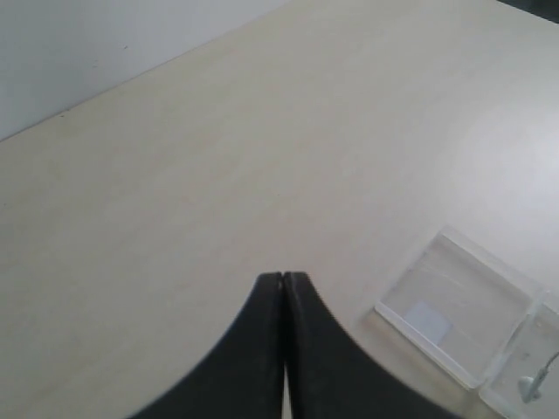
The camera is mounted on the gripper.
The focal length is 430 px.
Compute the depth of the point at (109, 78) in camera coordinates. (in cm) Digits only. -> 53
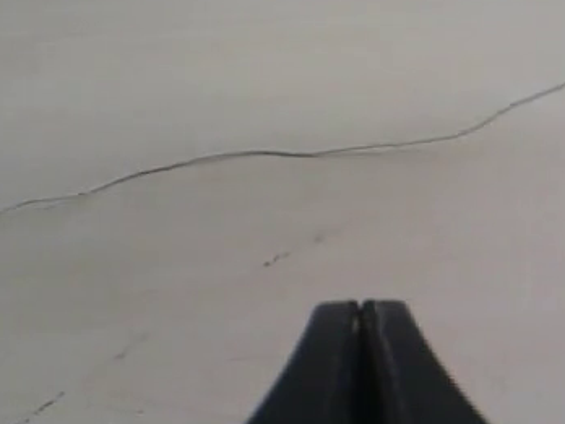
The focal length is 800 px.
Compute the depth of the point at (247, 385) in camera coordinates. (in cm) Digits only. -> 33
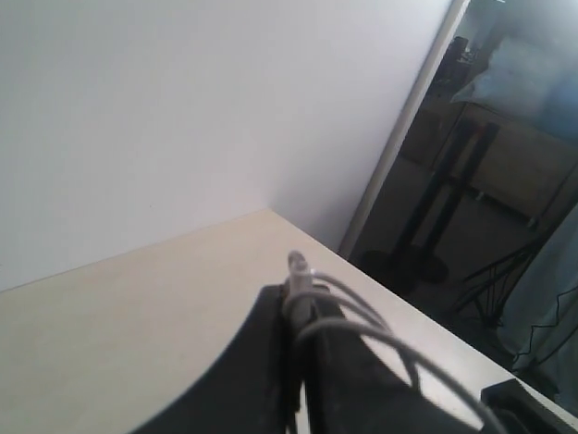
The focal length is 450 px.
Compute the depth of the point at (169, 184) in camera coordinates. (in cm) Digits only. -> 71
